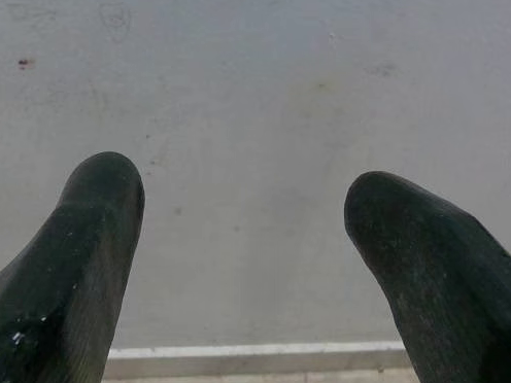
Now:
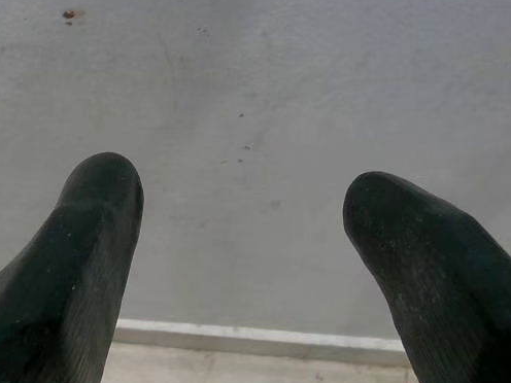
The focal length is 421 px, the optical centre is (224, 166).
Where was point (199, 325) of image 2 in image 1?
[120, 350]
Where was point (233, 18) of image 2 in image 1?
[139, 62]
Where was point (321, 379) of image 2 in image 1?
out of view
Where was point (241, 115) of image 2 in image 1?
[147, 132]
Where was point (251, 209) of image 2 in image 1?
[159, 212]
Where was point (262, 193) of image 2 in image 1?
[166, 196]
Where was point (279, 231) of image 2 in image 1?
[182, 231]
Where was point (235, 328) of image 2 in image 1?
[153, 349]
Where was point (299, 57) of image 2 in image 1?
[182, 88]
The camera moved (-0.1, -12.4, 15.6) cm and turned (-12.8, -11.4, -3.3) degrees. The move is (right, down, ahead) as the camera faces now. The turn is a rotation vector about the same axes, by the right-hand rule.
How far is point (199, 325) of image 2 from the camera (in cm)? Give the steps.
In image 1: (120, 350)
Lens distortion: small
Corrected for the turn = (120, 350) rotated by (12.8, 11.4, 3.3) degrees = (203, 239)
Shift in y = 239 - 325 = -86 px
Pixels from centre = 239 - 166 = 73 px
Depth = (focal length * move down - pixels from centre * move ahead) / shift = (421 * (-12.4) - 73 * 15.6) / (-86) = (-5220.4 - 1138.8) / (-86) = -6359.2 / (-86) = 73.9 cm
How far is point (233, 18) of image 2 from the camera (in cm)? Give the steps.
In image 1: (139, 62)
Lens distortion: small
Corrected for the turn = (139, 62) rotated by (12.8, 11.4, 3.3) degrees = (230, -45)
Shift in y = -45 - 18 = -63 px
Pixels from centre = -45 - 166 = -211 px
Depth = (focal length * move down - pixels from centre * move ahead) / shift = (421 * (-12.4) - (-211) * 15.6) / (-63) = (-5220.4 - (-3291.6)) / (-63) = -1928.8 / (-63) = 30.6 cm
